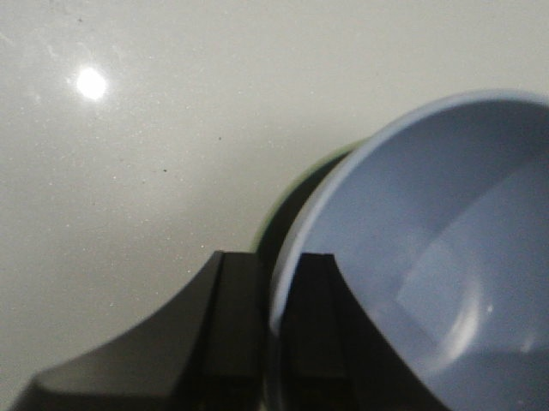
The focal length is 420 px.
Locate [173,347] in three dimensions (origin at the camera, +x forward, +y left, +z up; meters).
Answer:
(0.071, 0.017, -0.027)

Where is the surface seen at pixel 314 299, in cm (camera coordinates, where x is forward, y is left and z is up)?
(9.4, -0.9, -2.5)

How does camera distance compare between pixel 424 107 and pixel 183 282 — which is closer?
pixel 424 107

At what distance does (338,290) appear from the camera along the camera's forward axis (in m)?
0.097

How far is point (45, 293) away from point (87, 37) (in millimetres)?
133

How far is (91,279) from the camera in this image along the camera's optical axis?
0.693 feet

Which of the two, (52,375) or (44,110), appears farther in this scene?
(44,110)

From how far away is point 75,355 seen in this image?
0.208 m

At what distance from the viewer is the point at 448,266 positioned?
167mm

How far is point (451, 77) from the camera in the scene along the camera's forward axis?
0.709 ft

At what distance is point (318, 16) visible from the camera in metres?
0.221

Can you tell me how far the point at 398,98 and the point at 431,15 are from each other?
4.7 centimetres

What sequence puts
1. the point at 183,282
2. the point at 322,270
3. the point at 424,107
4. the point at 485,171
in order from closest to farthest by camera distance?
the point at 322,270 → the point at 424,107 → the point at 485,171 → the point at 183,282

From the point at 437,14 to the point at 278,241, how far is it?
0.470 feet

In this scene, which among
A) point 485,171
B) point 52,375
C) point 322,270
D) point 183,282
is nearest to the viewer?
point 52,375

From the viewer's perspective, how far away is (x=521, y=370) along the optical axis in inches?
6.20

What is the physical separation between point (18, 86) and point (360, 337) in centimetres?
22.0

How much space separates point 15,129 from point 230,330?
193 mm

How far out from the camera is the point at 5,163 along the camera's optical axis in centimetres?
21.7

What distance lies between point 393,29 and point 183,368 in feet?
0.666

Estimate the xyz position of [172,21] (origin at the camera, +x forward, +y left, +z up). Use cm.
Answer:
(22.2, 5.4, 8.7)

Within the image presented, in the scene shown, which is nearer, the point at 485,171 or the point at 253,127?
the point at 485,171

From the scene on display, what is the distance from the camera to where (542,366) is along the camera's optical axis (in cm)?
15.6
